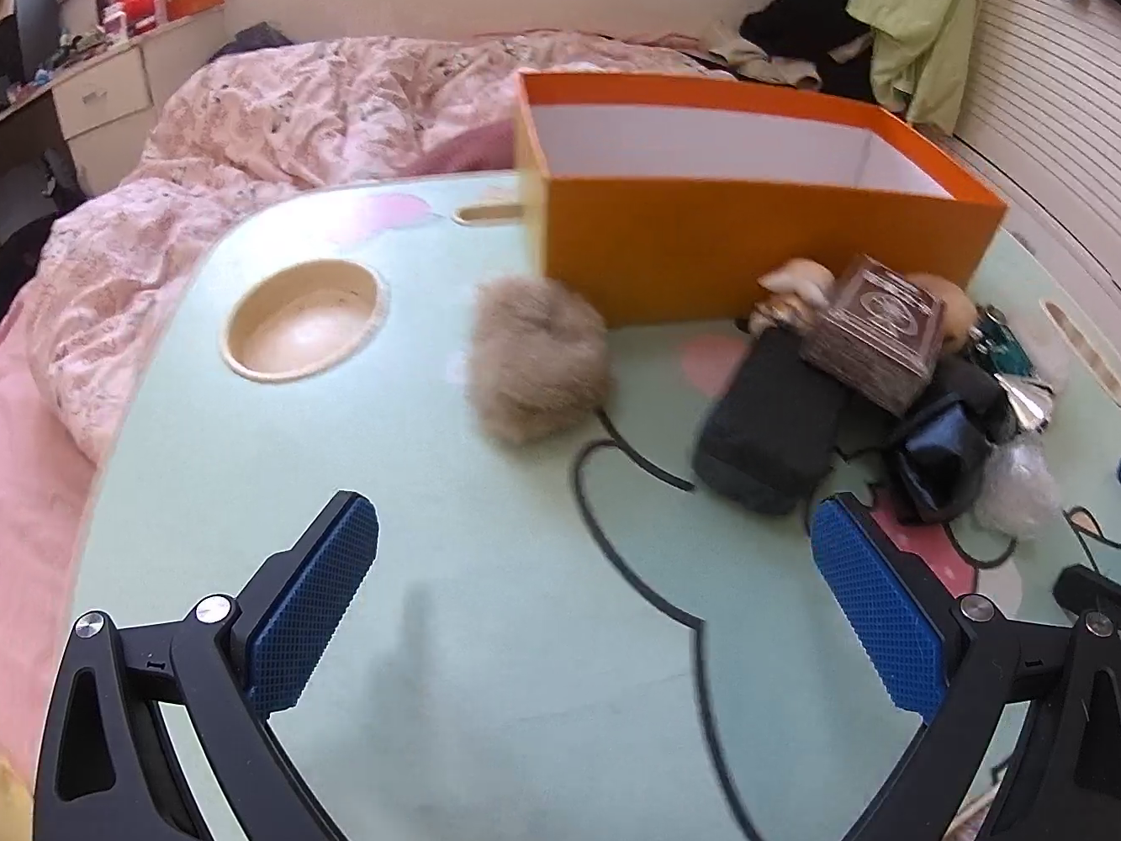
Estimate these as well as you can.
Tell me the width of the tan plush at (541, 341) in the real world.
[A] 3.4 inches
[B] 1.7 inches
[B] 1.7 inches
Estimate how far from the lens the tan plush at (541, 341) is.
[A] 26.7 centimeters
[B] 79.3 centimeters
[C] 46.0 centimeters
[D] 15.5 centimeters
[D] 15.5 centimeters
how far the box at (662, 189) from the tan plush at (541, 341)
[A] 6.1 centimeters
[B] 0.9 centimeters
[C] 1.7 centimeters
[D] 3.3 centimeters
[A] 6.1 centimeters
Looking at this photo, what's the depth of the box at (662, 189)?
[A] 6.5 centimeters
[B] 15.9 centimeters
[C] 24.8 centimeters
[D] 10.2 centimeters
[B] 15.9 centimeters
